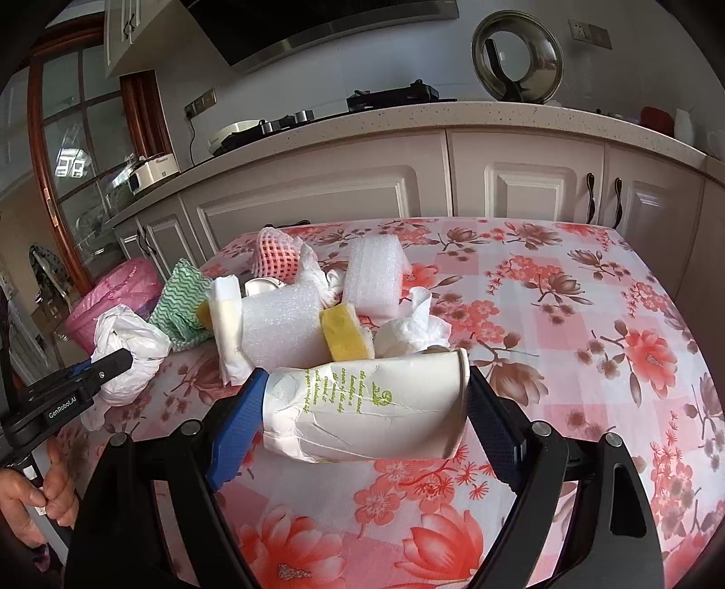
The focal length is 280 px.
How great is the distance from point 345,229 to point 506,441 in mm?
461

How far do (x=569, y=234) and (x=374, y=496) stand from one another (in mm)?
447

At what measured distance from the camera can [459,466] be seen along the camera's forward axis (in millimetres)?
147

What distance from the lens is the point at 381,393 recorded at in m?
0.11

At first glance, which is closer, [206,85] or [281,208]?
[281,208]

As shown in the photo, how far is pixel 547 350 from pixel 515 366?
3.7cm

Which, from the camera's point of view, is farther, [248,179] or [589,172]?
[248,179]

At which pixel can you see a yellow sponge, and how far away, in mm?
(345, 335), 192 mm

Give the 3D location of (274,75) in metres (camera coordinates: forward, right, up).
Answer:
(0.848, -0.378, 0.942)

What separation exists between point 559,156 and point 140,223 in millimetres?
1310

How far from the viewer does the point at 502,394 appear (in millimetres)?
181

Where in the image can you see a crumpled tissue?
[412,326]

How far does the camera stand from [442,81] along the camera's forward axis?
2.365ft

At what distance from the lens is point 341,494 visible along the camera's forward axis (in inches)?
5.79

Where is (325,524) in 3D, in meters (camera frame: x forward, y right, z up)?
(0.130, -0.024, -0.139)

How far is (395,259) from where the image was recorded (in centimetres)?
27.8

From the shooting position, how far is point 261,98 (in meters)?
0.93

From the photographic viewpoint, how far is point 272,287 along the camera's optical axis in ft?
0.91

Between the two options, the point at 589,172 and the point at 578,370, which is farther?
the point at 589,172

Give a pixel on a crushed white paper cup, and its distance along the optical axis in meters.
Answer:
(366, 408), 0.107 meters
